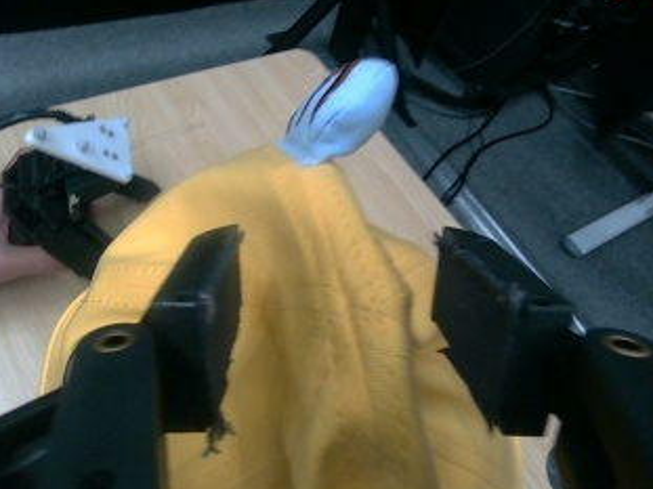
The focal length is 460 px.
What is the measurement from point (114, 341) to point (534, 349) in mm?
66

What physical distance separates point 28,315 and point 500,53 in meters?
1.39

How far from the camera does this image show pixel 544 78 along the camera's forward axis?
1737 millimetres

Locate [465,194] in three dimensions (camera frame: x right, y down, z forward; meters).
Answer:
(0.410, -0.151, 1.395)

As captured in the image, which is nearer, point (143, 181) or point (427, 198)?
point (143, 181)

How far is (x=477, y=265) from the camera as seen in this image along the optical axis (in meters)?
0.09

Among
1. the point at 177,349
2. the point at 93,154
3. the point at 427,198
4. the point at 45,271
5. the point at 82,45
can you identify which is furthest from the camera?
the point at 82,45

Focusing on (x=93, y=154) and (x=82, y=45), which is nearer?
(x=93, y=154)

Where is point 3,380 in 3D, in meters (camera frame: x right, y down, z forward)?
(-0.239, 0.101, 0.319)

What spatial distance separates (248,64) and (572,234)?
3.803 ft

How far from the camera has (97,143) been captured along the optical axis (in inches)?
11.40

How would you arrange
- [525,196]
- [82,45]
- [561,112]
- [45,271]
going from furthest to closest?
[561,112]
[525,196]
[82,45]
[45,271]

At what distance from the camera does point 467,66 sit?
4.817 ft

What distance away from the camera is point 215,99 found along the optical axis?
51.9 centimetres

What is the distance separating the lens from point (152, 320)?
0.07 m

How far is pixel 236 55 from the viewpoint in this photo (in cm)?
134.3

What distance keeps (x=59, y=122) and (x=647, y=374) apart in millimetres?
336

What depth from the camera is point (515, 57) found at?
1.36 meters

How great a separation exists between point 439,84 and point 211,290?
171.4cm

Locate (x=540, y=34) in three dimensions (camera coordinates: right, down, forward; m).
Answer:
(0.603, -0.595, 1.329)

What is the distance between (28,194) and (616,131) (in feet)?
5.17

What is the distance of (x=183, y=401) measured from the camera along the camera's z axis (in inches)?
2.93

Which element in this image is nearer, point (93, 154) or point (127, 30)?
point (93, 154)
